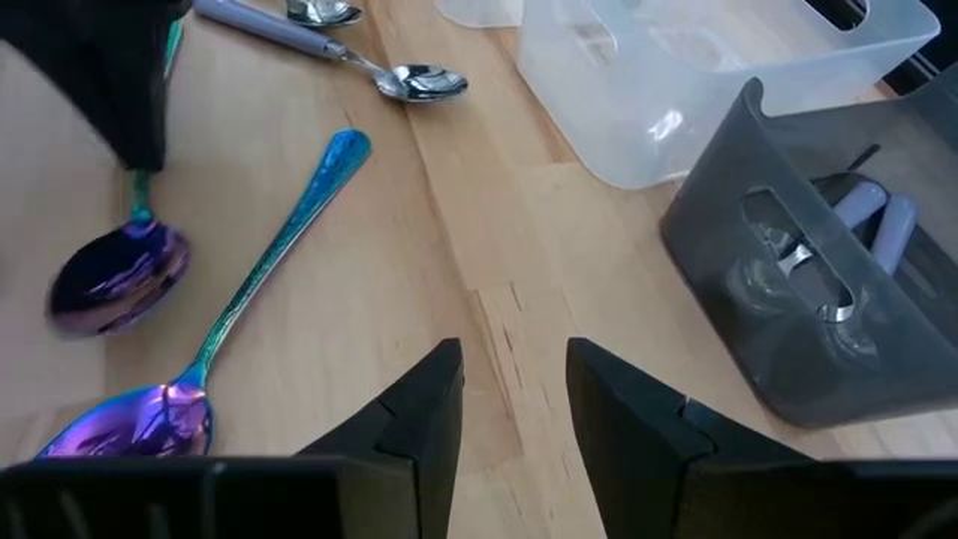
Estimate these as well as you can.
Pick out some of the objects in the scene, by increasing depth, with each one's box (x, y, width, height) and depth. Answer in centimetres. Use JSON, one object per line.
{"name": "gray plastic bin", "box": [662, 66, 296, 361], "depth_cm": 18.1}
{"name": "clear plastic bin", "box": [519, 0, 421, 189], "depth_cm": 21.9}
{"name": "silver spoon", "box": [193, 0, 276, 103], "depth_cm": 25.8}
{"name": "purple handled utensil", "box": [871, 195, 45, 80], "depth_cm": 27.5}
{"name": "purple handled utensil", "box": [778, 181, 110, 96], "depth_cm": 28.0}

